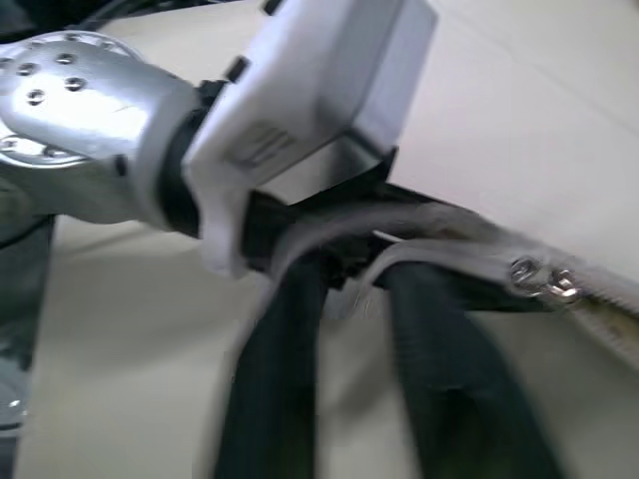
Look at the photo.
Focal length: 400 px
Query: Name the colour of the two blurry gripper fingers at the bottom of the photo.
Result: Black
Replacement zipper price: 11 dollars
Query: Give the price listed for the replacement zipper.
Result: 11 dollars
Query: How far does the spot located at x=539, y=274 lie from the point of view of this shot, in centimeters? Just the number.
Result: 10.3
Query: depth from camera for the point at x=156, y=208
I need it in centimeters. Just the number.
Result: 13.1
Query: Would you say the point at x=321, y=168 sits under 20 centimetres away from the camera? Reply YES or NO.
Result: YES
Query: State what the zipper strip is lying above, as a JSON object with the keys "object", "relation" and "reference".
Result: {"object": "zipper strip", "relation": "above", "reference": "table"}
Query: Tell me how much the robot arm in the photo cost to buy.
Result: Can't tell from the photo
